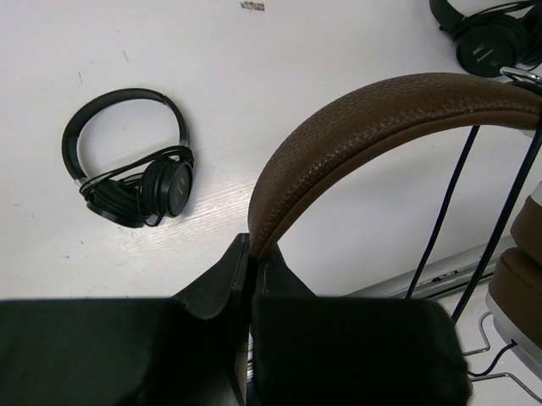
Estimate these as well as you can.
distance camera to pixel (329, 208): 41.4 cm
camera range to the brown headband seen at (381, 110): 9.5 cm
camera depth of pixel (120, 262): 41.4 cm
dist the brown headband seen at (381, 110) to pixel (120, 262): 40.0 cm
real distance pixel (497, 255) to pixel (246, 40): 41.5 cm
distance camera to pixel (300, 200): 10.1 cm
pixel (246, 40) z distance from camera: 41.9 cm
pixel (477, 262) distance to camera: 41.3 cm
